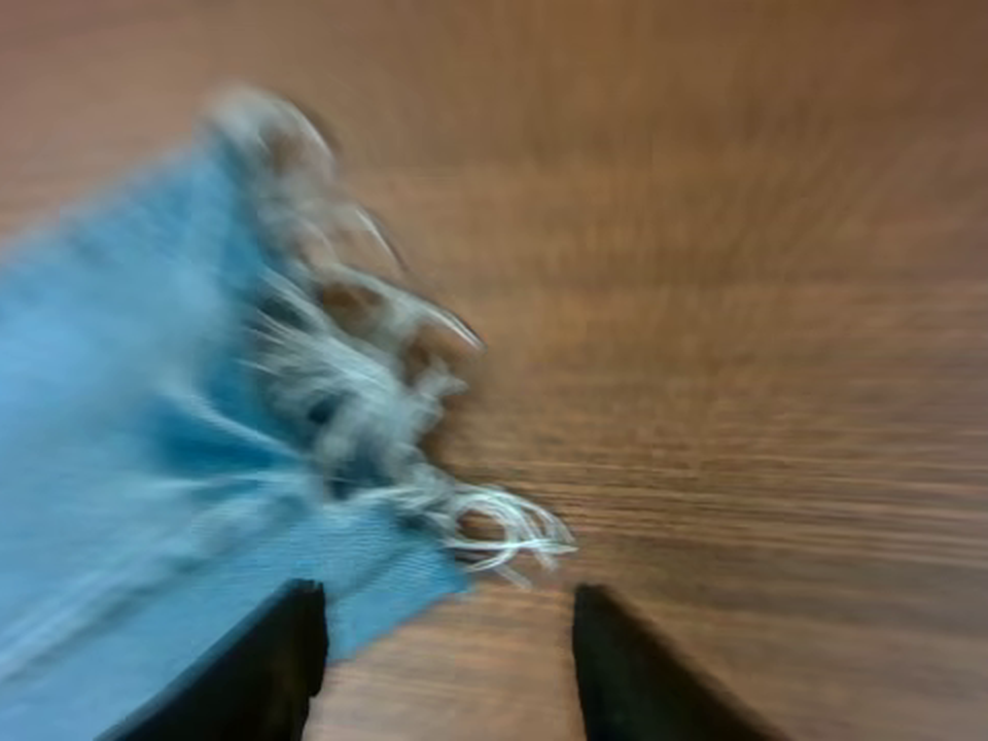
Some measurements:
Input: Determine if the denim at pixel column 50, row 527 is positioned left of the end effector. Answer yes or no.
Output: yes
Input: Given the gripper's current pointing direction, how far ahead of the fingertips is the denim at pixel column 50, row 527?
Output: Around 7.6 cm to go.
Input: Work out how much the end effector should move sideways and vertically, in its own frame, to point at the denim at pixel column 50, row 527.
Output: Go 11.0 cm to the left and 4.5 cm down.
